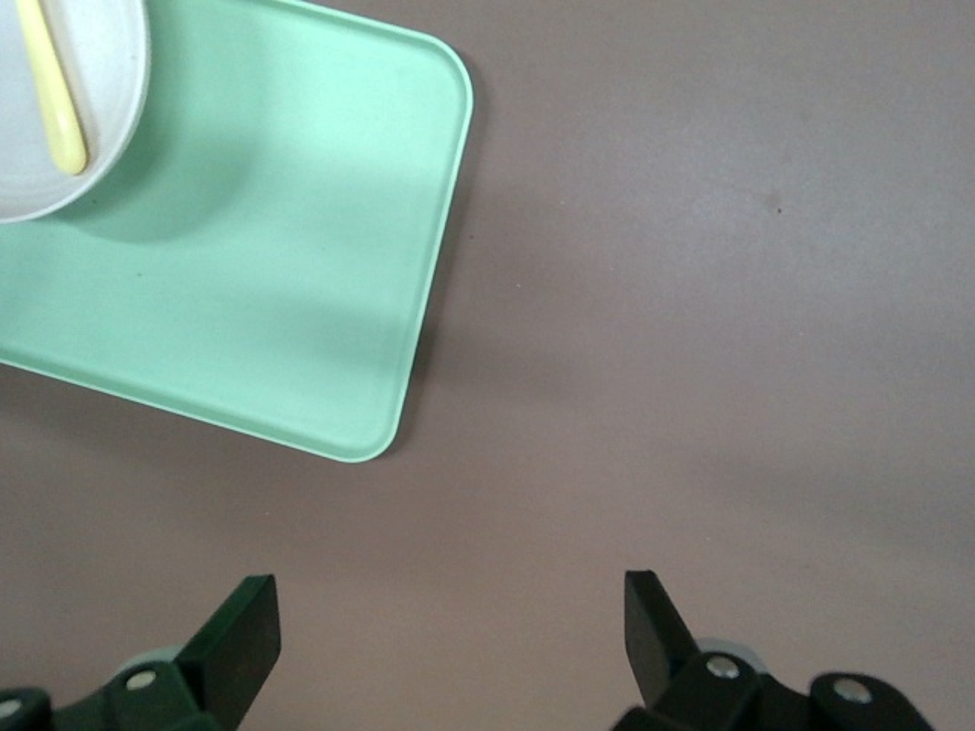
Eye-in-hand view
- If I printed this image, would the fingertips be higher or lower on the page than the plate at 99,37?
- Lower
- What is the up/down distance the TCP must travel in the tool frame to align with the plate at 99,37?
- 0.228 m up
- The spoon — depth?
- 0.347 m
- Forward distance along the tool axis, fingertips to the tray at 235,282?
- 0.225 m
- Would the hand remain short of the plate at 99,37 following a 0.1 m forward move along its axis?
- Yes
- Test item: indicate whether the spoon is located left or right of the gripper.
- Left
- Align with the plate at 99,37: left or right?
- Left
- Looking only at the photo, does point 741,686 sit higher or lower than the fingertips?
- Lower
